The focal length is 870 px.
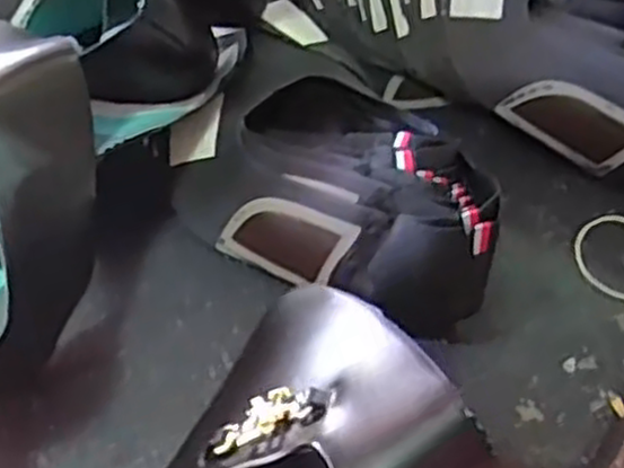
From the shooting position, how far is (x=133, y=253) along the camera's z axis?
48.1 cm

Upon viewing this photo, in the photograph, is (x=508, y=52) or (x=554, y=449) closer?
(x=554, y=449)

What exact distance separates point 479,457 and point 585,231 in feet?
0.671

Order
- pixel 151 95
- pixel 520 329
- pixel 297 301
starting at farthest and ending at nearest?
pixel 151 95 > pixel 520 329 > pixel 297 301

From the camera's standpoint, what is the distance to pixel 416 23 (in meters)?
0.519

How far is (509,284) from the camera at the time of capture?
1.451 ft

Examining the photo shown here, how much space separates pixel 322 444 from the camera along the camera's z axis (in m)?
0.304

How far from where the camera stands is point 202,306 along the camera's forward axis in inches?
18.07

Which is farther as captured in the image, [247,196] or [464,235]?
[247,196]

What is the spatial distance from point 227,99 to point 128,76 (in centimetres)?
5.9

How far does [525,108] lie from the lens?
478 mm

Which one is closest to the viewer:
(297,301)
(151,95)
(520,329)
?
(297,301)

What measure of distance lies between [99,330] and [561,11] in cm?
30.7

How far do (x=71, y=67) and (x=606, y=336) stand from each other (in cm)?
30.0

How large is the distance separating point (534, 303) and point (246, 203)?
0.157m

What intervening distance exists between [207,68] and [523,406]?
25.0 cm

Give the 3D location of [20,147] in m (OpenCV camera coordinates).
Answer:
(-0.140, -0.042, 0.424)

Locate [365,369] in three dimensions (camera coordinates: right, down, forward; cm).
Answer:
(2.0, 5.0, 32.5)

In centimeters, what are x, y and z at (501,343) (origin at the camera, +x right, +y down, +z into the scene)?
(9.4, 5.4, 42.8)

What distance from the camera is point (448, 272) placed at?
0.407 m

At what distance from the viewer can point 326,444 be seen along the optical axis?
0.302 meters

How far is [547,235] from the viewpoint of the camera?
0.468 meters

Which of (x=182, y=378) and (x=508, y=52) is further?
(x=508, y=52)
